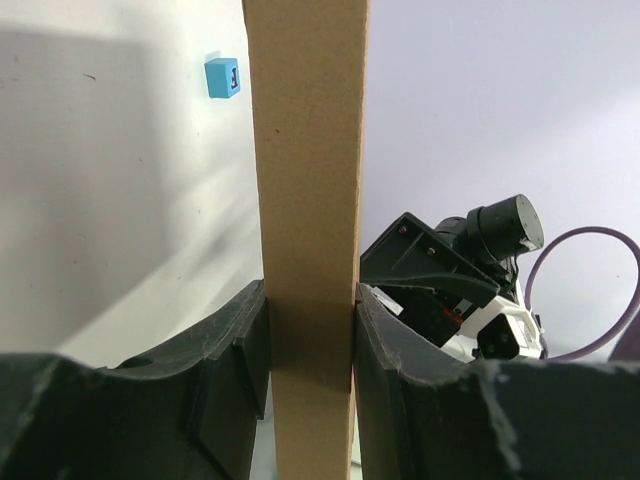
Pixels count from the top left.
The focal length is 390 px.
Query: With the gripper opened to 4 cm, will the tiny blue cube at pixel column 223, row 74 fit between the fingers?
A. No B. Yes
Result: B
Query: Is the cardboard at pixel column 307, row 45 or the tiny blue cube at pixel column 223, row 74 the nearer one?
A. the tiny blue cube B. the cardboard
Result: B
